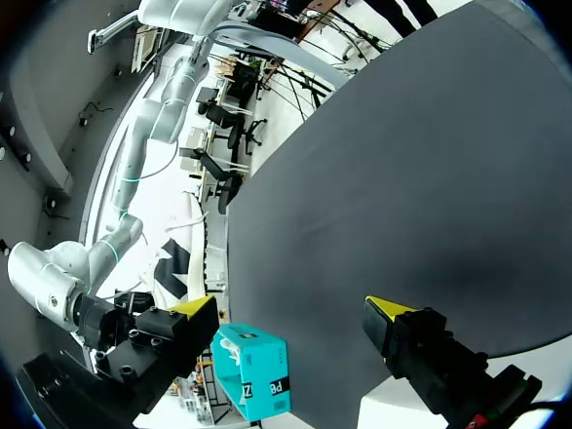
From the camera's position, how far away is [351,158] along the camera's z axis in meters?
0.45

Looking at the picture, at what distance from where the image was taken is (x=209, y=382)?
2.48m

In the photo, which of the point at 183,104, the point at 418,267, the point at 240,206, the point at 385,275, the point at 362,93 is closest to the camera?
the point at 418,267

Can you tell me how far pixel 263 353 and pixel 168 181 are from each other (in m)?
3.50

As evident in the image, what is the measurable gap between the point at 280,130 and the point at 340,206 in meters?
2.40

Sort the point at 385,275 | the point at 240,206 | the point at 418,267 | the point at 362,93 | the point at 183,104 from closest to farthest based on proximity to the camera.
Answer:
the point at 418,267 < the point at 385,275 < the point at 362,93 < the point at 183,104 < the point at 240,206

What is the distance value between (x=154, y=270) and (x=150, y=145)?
155.72 inches

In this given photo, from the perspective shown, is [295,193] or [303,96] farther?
[303,96]

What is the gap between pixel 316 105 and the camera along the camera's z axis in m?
1.13

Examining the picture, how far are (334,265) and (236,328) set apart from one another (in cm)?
54.3

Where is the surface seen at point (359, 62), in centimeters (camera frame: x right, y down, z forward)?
(66.2, -141.9, 144.1)

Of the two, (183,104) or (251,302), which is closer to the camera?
(183,104)

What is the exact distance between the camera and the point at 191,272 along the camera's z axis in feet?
0.96

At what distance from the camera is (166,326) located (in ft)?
0.20

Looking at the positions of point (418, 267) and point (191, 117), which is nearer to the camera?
point (418, 267)

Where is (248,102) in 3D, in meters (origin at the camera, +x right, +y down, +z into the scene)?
(-0.889, -2.657, 4.334)

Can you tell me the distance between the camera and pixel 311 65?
0.78 meters

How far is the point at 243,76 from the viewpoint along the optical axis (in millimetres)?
3058

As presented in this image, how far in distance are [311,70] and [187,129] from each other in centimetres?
386.1

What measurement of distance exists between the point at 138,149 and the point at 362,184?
0.64 meters

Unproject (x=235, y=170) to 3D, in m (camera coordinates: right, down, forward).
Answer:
(-0.893, -0.784, 3.499)

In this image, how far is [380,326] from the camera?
0.07 meters

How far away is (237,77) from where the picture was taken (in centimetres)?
301.6
